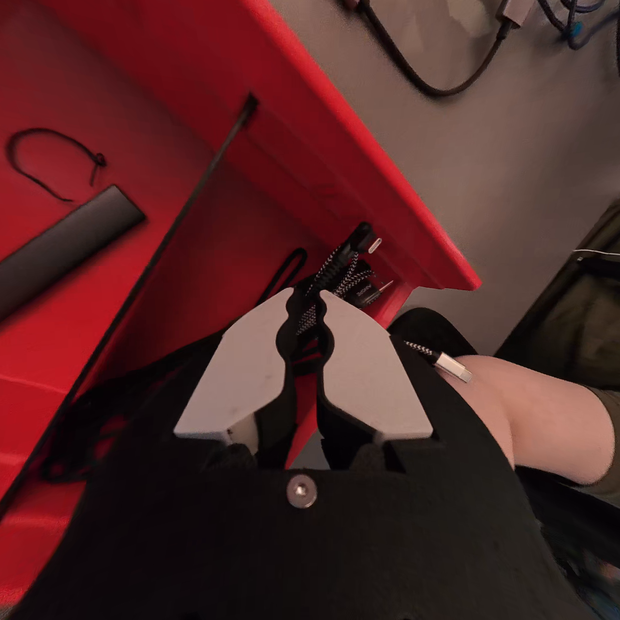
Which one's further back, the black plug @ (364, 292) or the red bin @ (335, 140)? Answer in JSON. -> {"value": "black plug"}
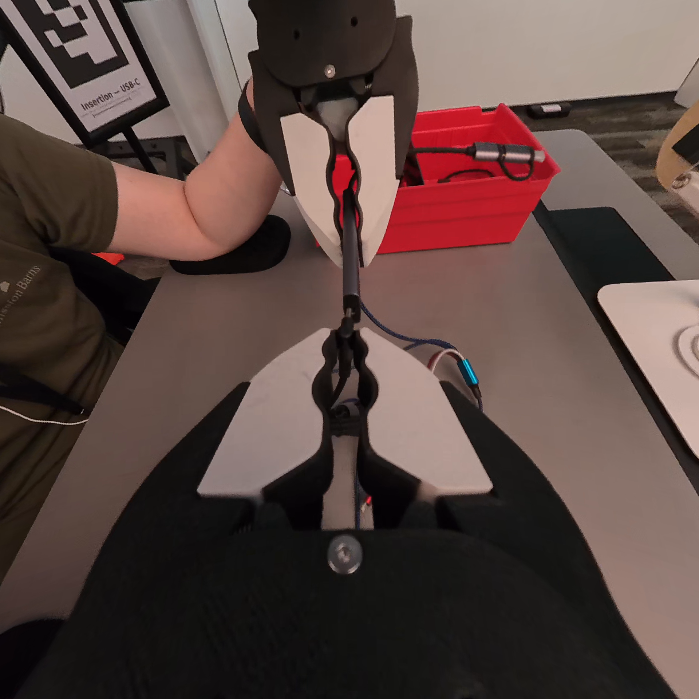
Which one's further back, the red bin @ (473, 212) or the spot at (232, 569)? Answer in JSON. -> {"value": "red bin @ (473, 212)"}
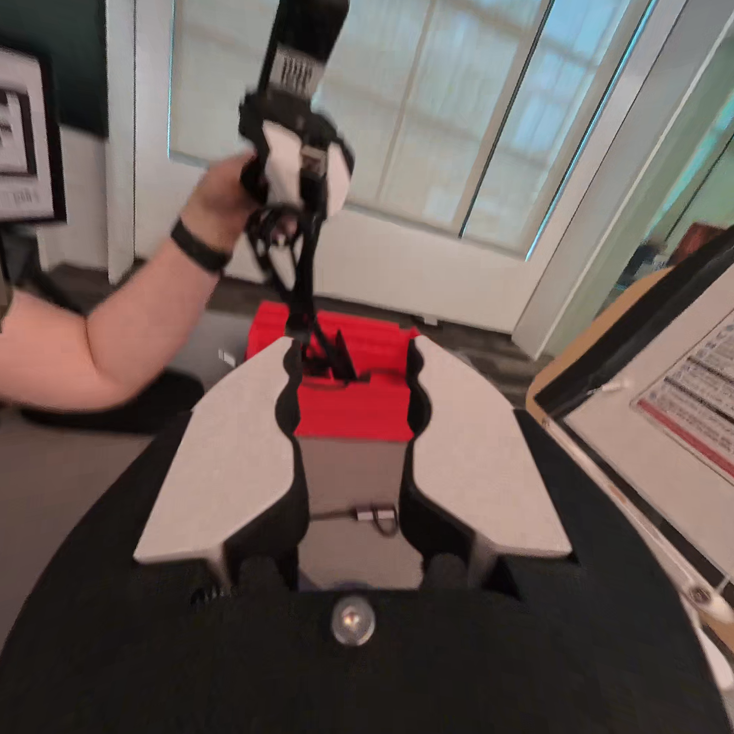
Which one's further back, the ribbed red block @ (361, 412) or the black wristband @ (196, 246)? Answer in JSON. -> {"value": "ribbed red block"}
